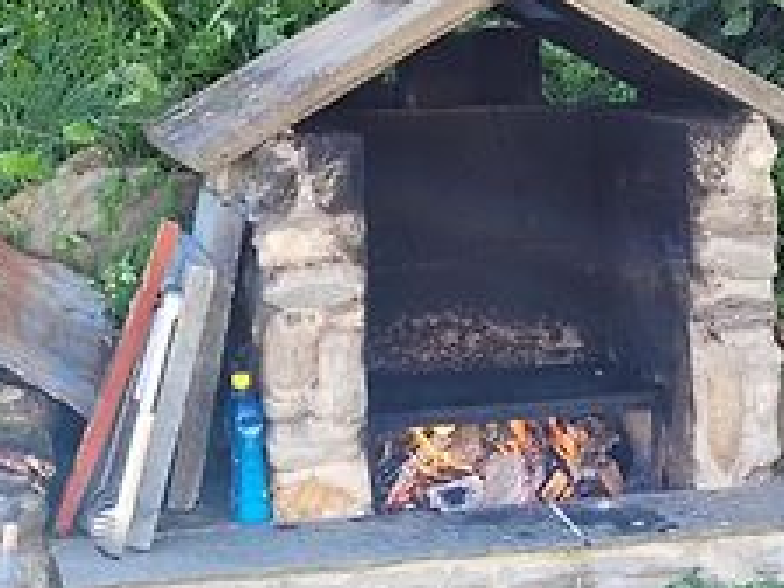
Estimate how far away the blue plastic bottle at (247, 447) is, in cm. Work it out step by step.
Endpoints: (247, 369), (250, 524)
Real span ≈ 38.9 cm
Apparent span = √((250 - 247)² + (524 - 369)²) = 155 px
Focal length ≈ 2210 px
Depth = focal length × real span / apparent span = 2210 × 38.9 / 155 = 554.6 cm
